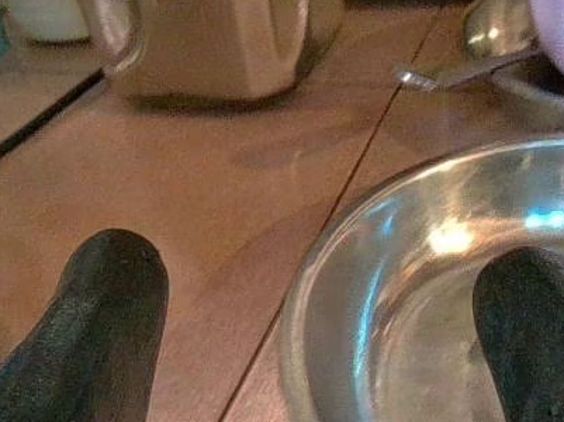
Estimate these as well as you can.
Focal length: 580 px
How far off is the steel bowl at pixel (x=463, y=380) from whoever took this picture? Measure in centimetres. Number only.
15.0
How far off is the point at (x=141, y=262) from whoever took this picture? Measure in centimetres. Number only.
9.2
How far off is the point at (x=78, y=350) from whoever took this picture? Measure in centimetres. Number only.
6.8
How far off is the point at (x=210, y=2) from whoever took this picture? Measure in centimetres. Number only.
25.8
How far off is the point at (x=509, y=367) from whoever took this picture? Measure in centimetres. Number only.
8.9
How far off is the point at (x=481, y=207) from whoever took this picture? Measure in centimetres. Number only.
18.2
